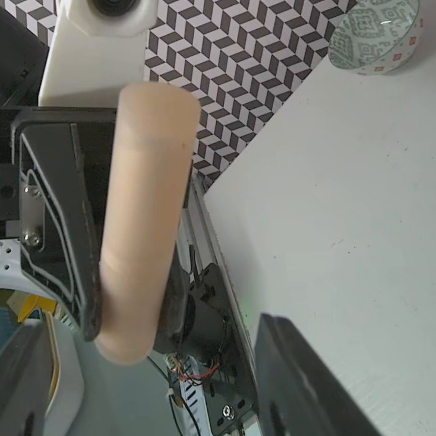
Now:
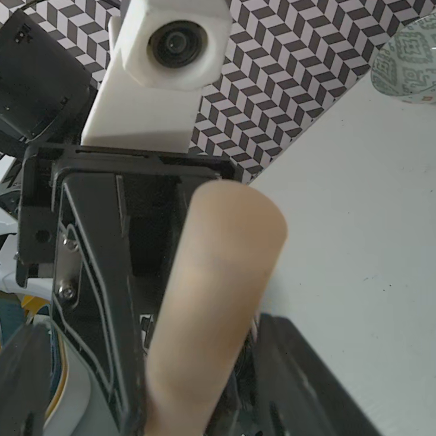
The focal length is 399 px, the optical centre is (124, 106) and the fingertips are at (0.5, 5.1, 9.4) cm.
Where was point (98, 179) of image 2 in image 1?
[54, 128]
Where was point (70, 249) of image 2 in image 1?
[32, 196]
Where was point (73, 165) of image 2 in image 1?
[30, 118]
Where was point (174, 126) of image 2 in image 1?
[124, 79]
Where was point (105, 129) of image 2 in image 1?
[60, 88]
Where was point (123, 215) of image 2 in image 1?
[78, 153]
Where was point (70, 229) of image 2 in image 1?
[31, 174]
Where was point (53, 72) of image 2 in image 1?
[12, 47]
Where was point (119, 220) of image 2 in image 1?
[74, 159]
